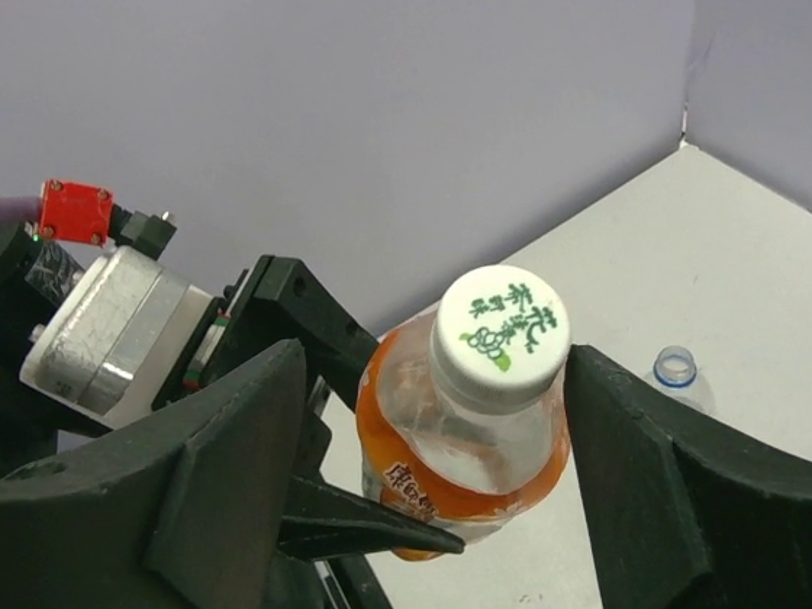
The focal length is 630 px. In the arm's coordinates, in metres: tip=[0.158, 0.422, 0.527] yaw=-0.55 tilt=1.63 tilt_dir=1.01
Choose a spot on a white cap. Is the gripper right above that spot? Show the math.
White cap: at (498, 347)
Where the gripper would land: (437, 366)
Gap right in the image: about 0.016 m
Gap up in the image: about -0.011 m (measured in the arm's xy plane; from this camera angle, the point appears above the landing spot)
Image right, in the arm's axes = (cos(yaw), sin(yaw)) = (cos(-0.55), sin(-0.55)) = (0.853, -0.523)
Image up, in the arm's axes = (-sin(yaw), cos(yaw)) = (0.523, 0.853)
Move = gap right * image right + gap up * image up = 0.016 * (0.853, -0.523) + (-0.011) * (0.523, 0.853) = (0.008, -0.018) m
Target = tip + move = (0.158, 0.422) + (0.008, -0.018) = (0.166, 0.404) m
Length of the move = sqrt(0.008^2 + (-0.018)^2) = 0.01970 m
Lined up (within 0.02 m)? 0.01970 < 0.02, so yes
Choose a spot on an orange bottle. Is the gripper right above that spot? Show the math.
Orange bottle: at (460, 406)
Where the gripper would land: (437, 366)
Gap right in the image: about 0.005 m
Gap up in the image: about -0.014 m
Image right, in the arm's axes = (cos(yaw), sin(yaw)) = (cos(-0.55), sin(-0.55)) = (0.853, -0.523)
Image up, in the arm's axes = (-sin(yaw), cos(yaw)) = (0.523, 0.853)
Move = gap right * image right + gap up * image up = 0.005 * (0.853, -0.523) + (-0.014) * (0.523, 0.853) = (-0.003, -0.015) m
Target = tip + move = (0.158, 0.422) + (-0.003, -0.015) = (0.155, 0.407) m
Length of the move = sqrt((-0.003)^2 + (-0.015)^2) = 0.015 m
Lined up (within 0.02 m)? 0.015 < 0.02, so yes
